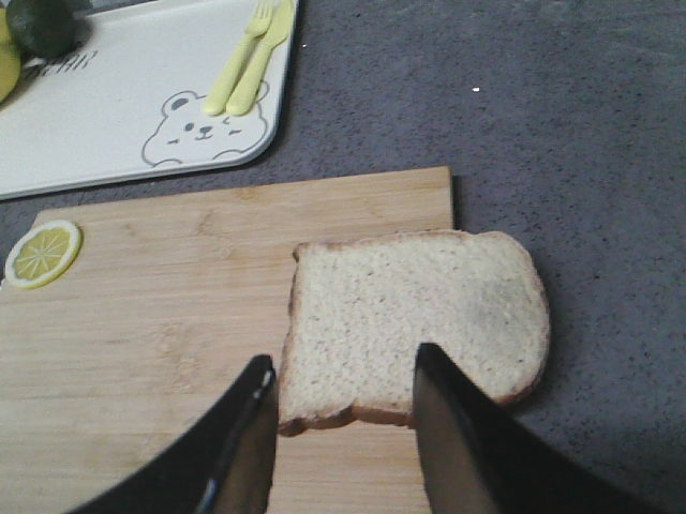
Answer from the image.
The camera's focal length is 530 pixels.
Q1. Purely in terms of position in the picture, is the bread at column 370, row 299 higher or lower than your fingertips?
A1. higher

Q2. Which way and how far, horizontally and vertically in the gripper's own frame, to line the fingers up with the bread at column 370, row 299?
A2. 1.3 cm right / 5.9 cm down

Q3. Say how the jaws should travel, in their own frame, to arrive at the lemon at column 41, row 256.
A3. 22.3 cm left / 7.4 cm down / 26.2 cm forward

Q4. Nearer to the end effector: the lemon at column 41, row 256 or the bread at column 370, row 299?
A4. bread

